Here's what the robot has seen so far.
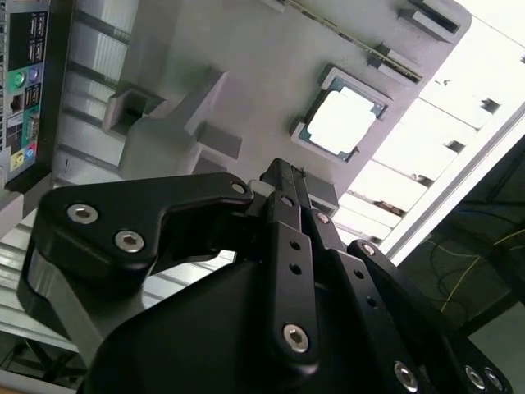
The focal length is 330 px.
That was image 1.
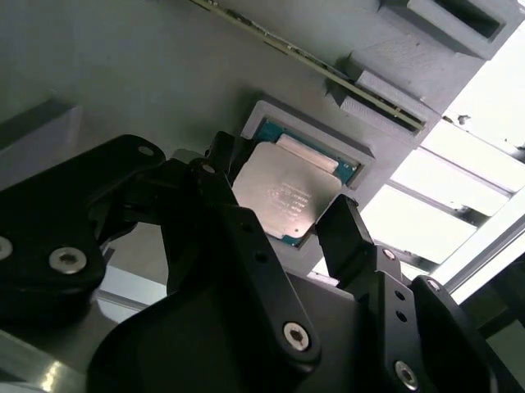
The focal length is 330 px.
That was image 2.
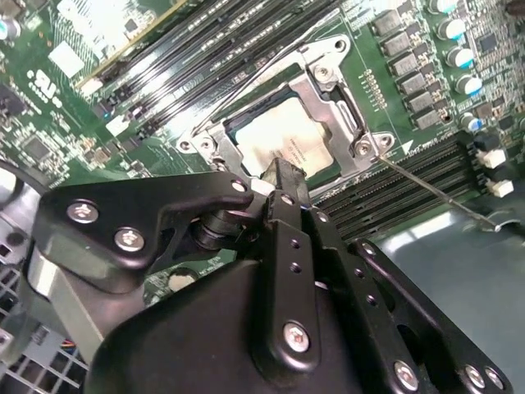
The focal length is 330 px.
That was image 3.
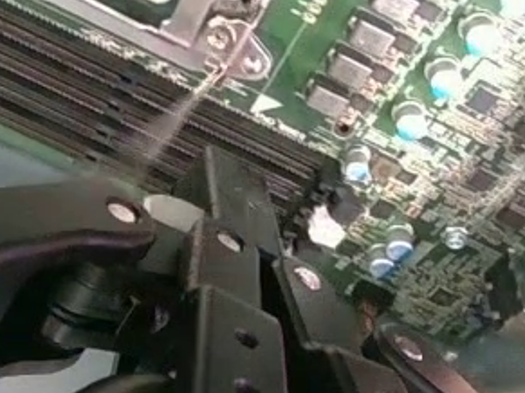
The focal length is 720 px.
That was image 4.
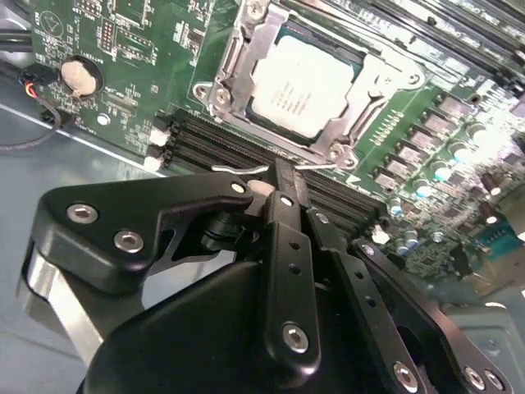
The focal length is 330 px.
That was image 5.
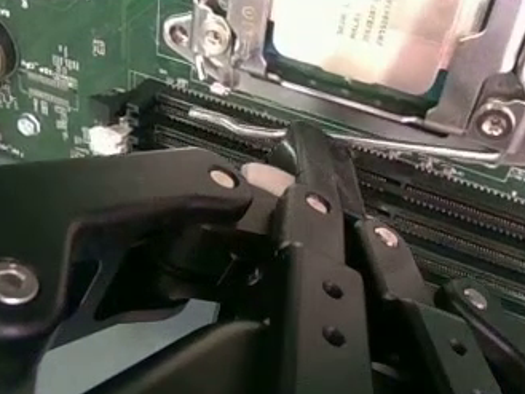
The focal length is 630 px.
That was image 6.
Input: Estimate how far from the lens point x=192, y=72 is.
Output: 17.3 centimeters
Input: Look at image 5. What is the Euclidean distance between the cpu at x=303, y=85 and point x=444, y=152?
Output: 8.9 centimeters
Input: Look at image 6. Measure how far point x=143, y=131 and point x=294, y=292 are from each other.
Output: 10.3 centimeters
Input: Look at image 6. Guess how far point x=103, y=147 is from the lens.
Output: 17.6 centimeters
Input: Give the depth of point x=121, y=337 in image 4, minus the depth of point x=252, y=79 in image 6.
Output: -5.5 centimeters
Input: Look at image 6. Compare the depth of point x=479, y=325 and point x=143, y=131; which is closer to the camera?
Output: point x=479, y=325
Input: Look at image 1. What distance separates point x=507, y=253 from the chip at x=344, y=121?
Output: 151.0 centimeters
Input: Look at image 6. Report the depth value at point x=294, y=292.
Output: 8.8 centimeters
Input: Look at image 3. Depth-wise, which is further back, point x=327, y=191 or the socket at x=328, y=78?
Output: point x=327, y=191
